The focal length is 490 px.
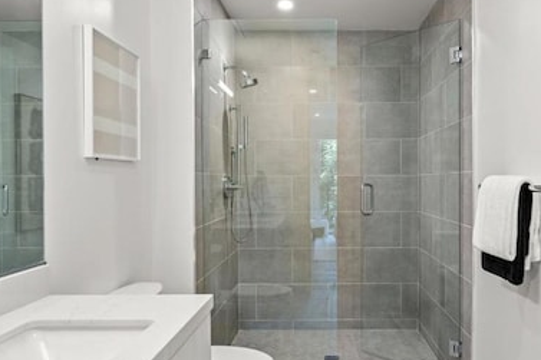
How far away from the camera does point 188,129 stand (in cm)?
274

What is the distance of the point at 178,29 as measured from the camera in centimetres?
273

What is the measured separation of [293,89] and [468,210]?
4.02 ft

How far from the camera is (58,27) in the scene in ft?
5.95

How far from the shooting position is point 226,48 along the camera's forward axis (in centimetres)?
294

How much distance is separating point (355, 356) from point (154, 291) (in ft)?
5.18

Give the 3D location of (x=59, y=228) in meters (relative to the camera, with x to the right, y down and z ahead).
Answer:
(-0.74, 0.17, 1.84)

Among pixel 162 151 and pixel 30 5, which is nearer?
pixel 30 5

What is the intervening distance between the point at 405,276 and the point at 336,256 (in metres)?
0.86

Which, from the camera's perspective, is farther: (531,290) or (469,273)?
(469,273)

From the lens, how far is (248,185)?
300 centimetres

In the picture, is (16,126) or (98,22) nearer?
(16,126)

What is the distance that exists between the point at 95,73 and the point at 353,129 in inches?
91.9

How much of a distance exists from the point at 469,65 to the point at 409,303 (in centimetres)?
201

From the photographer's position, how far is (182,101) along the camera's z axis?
2748mm

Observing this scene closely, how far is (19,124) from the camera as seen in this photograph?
1.64m

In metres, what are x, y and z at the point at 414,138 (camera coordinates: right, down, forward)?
(1.16, -0.33, 3.84)

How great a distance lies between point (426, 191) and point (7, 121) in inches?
110

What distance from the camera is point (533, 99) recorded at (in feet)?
5.87

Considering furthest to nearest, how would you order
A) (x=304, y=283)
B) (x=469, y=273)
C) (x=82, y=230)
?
1. (x=304, y=283)
2. (x=469, y=273)
3. (x=82, y=230)

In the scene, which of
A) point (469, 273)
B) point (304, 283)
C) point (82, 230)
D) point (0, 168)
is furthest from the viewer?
point (304, 283)

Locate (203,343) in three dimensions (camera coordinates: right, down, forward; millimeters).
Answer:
(-204, 508, 1573)

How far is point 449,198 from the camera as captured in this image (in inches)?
117
